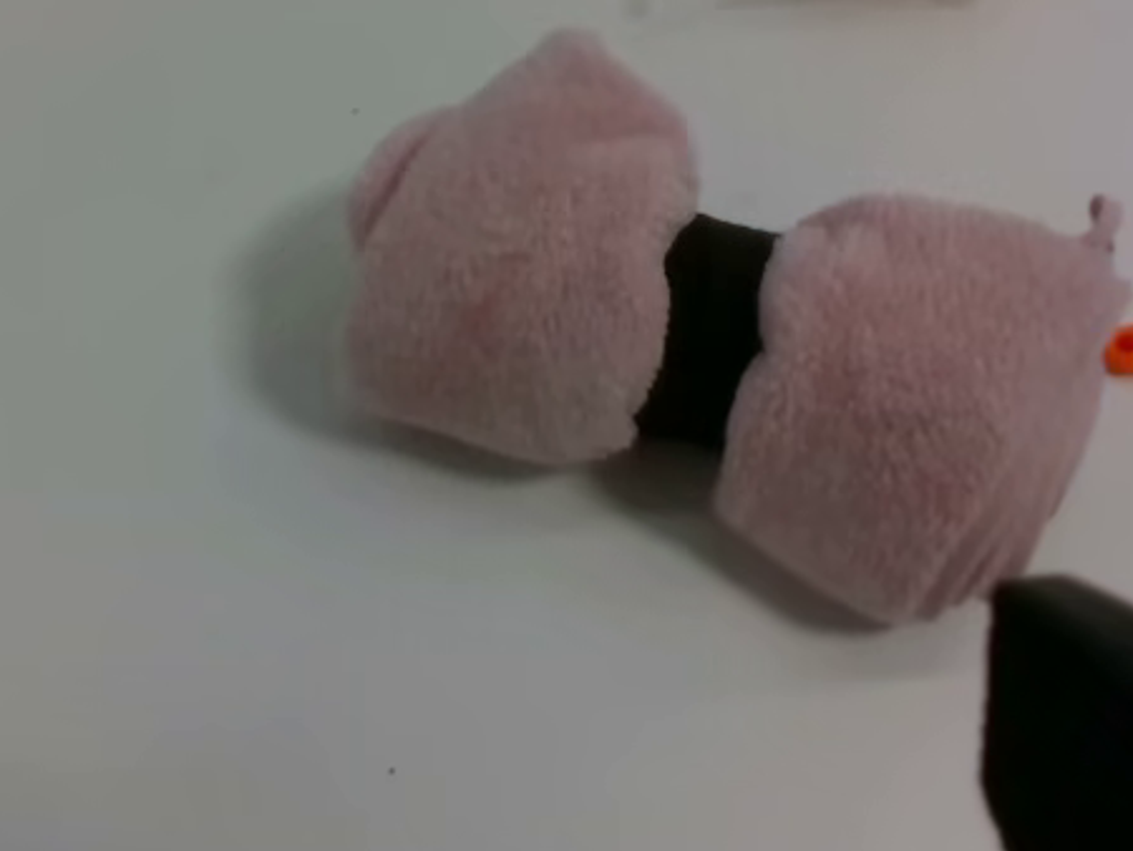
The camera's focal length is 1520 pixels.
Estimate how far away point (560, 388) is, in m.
0.355
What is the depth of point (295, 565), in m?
0.397
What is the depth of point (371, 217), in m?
0.387
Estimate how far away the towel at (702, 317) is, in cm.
35.3
